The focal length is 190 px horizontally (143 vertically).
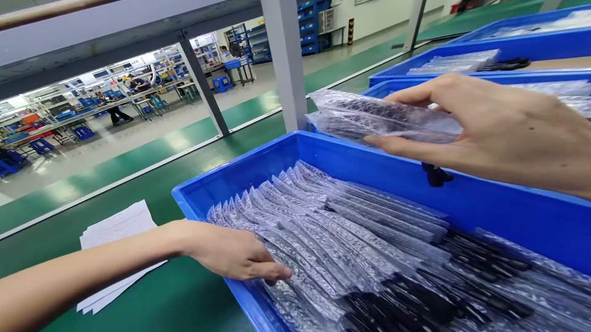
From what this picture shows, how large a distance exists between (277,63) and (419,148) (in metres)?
0.342

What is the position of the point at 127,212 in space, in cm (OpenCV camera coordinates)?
(-50.4, 21.3, 48.5)

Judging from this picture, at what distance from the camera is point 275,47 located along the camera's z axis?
393 millimetres

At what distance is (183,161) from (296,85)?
0.566 metres

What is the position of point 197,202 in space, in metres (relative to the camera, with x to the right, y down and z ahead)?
(-0.204, 0.113, 0.400)

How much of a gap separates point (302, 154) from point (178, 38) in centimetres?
65.4

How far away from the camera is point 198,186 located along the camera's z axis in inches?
15.21

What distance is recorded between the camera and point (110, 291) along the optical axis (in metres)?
0.302

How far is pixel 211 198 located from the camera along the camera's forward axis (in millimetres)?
436

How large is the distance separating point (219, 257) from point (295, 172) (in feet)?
1.218

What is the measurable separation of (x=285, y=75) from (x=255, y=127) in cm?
57.0

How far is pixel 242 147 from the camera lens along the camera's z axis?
84.0 cm

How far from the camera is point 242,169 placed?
458 millimetres

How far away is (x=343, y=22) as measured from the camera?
577.0 cm

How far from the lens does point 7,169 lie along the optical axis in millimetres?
2243

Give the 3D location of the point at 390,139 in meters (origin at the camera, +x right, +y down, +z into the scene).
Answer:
(0.078, -0.033, 0.232)

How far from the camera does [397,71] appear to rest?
865 mm
